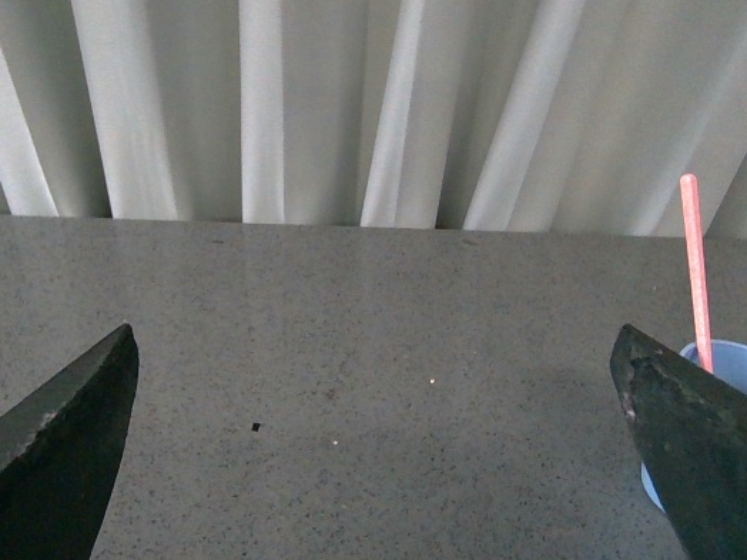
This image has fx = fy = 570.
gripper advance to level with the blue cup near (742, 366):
0.178 meters
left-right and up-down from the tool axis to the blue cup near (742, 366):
right: 0.253 meters; down: 0.178 meters
